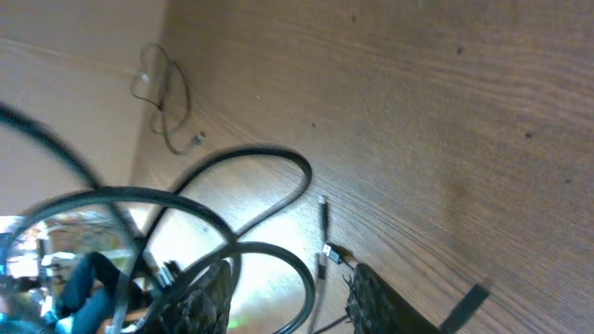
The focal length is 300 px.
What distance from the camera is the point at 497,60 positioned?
0.25 meters

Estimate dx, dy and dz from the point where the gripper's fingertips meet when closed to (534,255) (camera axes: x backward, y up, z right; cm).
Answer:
(-12.9, -3.2, 18.0)

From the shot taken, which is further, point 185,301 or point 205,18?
point 205,18

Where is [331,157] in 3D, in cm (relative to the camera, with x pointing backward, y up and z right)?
(-36.4, 1.1, 4.5)

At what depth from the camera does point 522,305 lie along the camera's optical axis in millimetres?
227

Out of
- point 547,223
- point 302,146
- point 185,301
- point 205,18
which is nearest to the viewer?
point 185,301

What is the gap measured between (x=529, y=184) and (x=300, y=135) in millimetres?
251

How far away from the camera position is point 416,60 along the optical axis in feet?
0.97

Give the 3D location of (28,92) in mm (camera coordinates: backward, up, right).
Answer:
(-657, 163, -586)

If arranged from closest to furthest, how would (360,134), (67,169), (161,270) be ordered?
1. (360,134)
2. (161,270)
3. (67,169)

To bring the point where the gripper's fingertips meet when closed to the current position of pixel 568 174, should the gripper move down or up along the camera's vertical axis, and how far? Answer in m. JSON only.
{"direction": "up", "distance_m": 0.029}

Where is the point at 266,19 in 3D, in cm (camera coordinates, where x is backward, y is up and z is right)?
(-46.7, 22.8, -4.3)

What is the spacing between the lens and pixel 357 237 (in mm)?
332

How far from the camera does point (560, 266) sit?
0.700 ft

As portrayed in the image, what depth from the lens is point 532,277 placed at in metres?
0.22

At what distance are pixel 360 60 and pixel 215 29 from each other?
1.176 feet

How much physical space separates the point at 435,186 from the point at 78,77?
80.2 cm

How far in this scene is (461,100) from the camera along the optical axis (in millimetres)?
265

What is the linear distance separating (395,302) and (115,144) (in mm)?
918

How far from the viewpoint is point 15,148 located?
2.245 feet

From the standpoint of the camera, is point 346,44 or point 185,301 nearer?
point 185,301

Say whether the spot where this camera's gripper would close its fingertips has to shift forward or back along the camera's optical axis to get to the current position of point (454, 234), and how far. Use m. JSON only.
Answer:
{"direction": "forward", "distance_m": 0.168}

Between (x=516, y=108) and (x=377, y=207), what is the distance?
0.15 m

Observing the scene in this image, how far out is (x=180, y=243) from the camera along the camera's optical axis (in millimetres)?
633

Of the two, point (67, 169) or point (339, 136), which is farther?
point (67, 169)

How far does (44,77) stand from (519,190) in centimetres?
87.7

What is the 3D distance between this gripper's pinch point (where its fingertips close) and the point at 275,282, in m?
0.35
